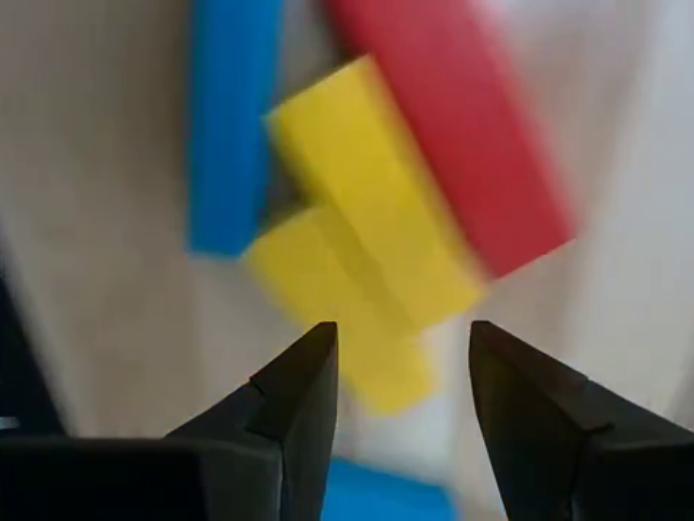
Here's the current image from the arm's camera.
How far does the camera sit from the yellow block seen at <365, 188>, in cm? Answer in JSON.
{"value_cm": 11.3}

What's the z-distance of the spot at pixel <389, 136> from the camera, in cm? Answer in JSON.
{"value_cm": 10.9}

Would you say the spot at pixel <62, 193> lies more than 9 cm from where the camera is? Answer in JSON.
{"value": true}

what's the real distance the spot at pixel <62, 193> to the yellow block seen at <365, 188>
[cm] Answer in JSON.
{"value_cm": 8.2}

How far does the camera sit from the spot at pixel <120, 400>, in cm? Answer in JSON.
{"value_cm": 16.1}

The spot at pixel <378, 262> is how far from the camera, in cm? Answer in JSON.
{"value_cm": 12.2}

